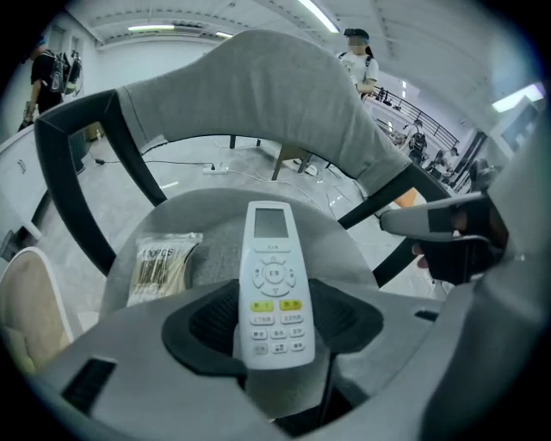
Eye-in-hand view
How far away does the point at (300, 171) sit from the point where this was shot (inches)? 53.6 inches or so.
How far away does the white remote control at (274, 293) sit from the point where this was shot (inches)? 3.3 inches or so.
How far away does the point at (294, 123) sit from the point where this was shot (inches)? 10.4 inches or so.
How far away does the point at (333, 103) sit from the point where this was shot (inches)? 8.7 inches or so.
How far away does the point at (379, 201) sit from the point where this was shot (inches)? 9.0 inches or so.
